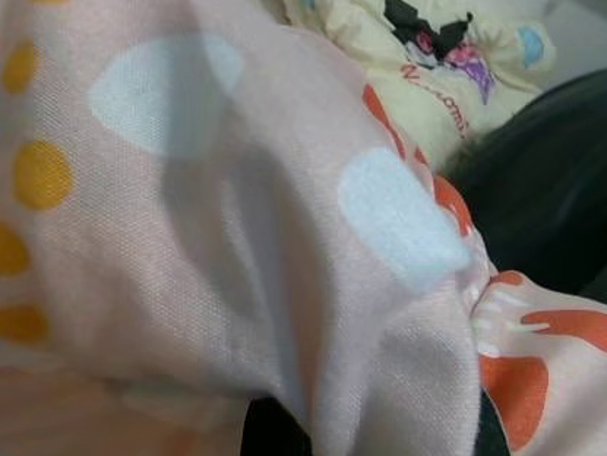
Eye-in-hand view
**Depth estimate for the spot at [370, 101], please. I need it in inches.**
~4.1 inches

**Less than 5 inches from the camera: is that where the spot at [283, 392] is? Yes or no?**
Yes

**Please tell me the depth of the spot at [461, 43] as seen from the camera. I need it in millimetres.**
~992 millimetres

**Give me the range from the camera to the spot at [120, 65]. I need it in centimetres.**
~7.6 centimetres

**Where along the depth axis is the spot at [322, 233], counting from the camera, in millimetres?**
~64 millimetres

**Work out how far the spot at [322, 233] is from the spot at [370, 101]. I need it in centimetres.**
~4.7 centimetres

